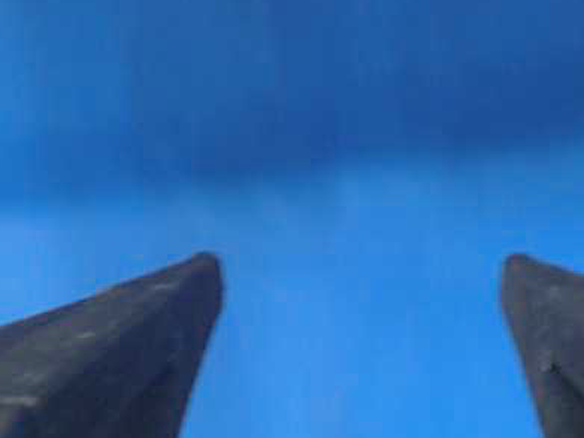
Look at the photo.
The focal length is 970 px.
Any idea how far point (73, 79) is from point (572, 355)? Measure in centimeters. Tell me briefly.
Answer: The Euclidean distance from point (73, 79) to point (572, 355) measures 12.5 centimeters.
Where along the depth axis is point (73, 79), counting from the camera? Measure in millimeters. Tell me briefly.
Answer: Point (73, 79) sits 204 millimeters from the camera.
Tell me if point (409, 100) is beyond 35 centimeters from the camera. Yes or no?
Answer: No
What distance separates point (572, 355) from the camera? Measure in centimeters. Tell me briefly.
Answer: The distance between the lens and point (572, 355) is 12.1 centimeters.
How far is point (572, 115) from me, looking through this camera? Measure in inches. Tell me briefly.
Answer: Point (572, 115) sits 7.8 inches from the camera.
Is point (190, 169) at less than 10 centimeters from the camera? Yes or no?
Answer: No
